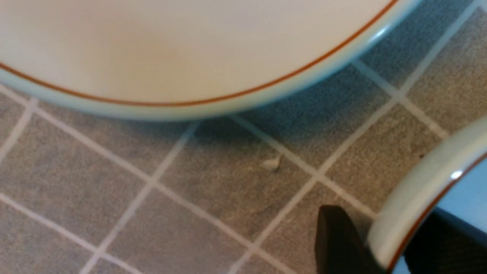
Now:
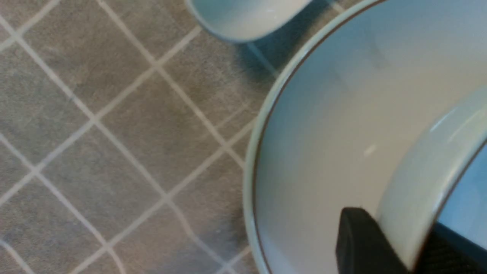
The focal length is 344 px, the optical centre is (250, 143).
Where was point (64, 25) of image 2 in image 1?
out of view
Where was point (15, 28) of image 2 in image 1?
out of view
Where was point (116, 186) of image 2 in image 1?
out of view
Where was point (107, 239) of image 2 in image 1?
out of view
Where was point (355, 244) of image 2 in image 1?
on the gripper
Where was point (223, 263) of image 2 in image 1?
out of view
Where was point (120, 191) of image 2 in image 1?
out of view
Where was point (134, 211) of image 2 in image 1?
out of view
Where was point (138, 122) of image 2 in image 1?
out of view
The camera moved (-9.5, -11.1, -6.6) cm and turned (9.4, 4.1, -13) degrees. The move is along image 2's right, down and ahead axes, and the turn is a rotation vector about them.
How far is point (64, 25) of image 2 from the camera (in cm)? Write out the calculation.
In image 1: out of view, so can't triangulate
Depth by eye: about 15.5 cm
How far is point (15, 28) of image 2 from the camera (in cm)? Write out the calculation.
In image 1: out of view, so can't triangulate
Depth by eye: about 15.5 cm
